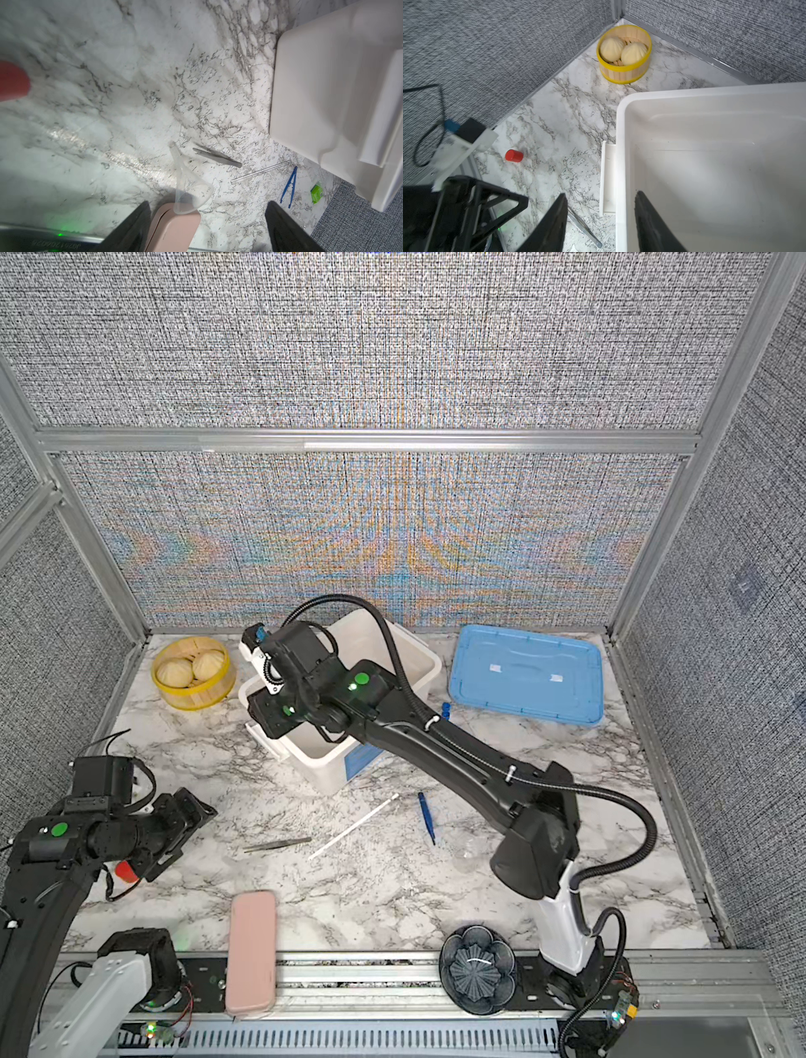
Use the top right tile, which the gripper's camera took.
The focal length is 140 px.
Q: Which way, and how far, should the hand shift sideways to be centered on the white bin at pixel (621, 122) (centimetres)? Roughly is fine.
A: Compared with the fingertips, the white bin at pixel (621, 122) sits off to the side by 4 centimetres right.
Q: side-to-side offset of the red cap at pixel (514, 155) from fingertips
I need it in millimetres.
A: For the fingers to line up with the red cap at pixel (514, 155), the hand should shift 226 millimetres left.
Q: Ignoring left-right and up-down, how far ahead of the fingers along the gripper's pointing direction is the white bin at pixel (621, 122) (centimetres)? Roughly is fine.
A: The remaining forward travel before the fingers are even with the white bin at pixel (621, 122) is 13 centimetres.
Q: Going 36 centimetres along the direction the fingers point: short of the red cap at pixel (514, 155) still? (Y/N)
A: N
